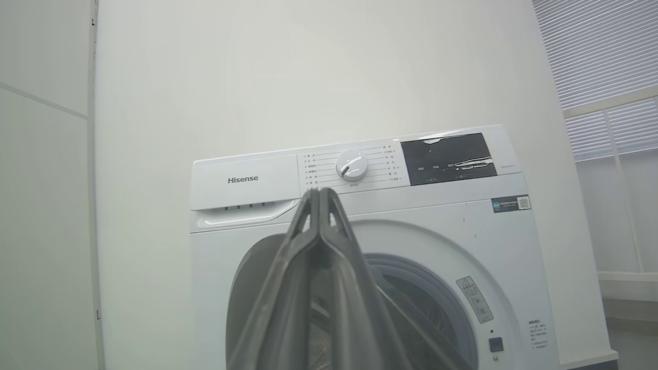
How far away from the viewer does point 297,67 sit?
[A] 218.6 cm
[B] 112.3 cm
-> B
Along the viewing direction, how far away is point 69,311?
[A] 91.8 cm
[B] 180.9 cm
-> A
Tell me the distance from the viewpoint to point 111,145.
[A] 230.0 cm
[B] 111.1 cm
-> B
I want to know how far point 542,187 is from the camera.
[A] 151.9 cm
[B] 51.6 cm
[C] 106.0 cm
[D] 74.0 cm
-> C
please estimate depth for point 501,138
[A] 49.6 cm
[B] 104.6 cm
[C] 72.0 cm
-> A
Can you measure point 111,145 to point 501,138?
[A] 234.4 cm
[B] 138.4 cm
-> B
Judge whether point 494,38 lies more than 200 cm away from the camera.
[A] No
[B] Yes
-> A
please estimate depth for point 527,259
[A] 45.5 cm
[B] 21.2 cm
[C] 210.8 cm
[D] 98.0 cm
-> A
